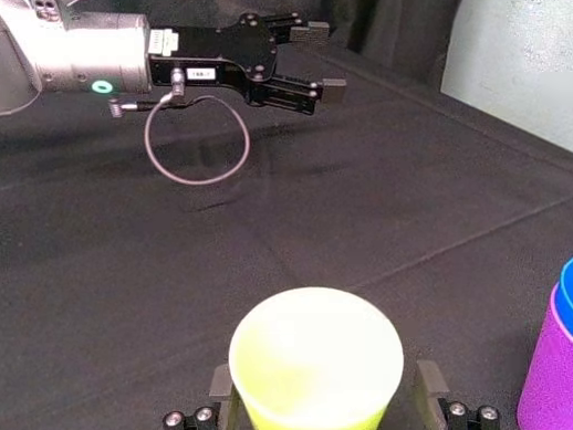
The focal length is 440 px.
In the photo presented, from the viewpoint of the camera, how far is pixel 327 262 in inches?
12.65

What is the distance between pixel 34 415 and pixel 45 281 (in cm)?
11.1

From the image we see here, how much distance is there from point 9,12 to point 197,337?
0.826ft

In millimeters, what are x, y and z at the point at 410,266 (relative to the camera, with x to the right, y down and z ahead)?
(91, 38, 316)

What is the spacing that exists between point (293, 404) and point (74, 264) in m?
0.221

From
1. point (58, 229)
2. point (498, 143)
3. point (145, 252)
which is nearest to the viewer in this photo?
point (145, 252)

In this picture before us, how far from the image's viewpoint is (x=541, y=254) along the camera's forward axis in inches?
12.67

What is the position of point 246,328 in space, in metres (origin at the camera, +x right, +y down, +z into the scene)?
(-0.015, 0.044, 0.166)

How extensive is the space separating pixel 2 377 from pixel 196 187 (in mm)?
219

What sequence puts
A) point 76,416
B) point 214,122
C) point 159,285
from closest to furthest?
point 76,416, point 159,285, point 214,122

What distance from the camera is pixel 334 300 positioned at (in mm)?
180

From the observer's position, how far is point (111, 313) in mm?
286

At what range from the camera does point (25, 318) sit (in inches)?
11.17

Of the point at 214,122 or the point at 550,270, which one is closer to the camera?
the point at 550,270

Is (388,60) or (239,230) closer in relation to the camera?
(239,230)

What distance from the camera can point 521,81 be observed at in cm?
78.2

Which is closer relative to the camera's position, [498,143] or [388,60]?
[498,143]

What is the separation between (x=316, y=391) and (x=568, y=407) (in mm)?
104

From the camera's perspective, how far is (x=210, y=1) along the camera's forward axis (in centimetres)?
73.9

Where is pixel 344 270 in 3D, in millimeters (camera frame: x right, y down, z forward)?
(42, 40, 314)

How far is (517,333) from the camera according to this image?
0.862ft

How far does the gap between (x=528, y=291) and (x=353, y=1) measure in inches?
26.01

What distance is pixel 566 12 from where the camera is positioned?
26.90 inches
